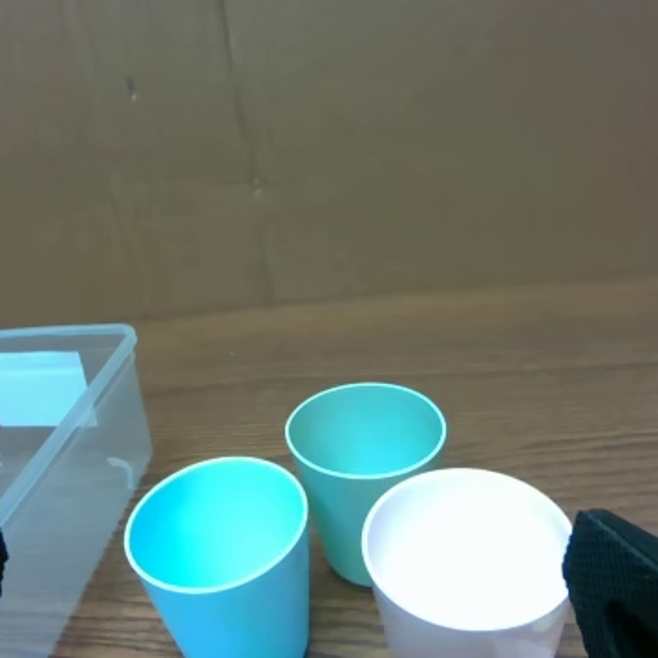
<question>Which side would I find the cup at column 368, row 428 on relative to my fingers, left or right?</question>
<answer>Right, judging by the image.</answer>
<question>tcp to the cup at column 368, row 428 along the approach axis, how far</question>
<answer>20 cm.</answer>
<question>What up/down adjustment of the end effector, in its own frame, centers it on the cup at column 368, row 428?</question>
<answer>You'd move 12 cm down.</answer>
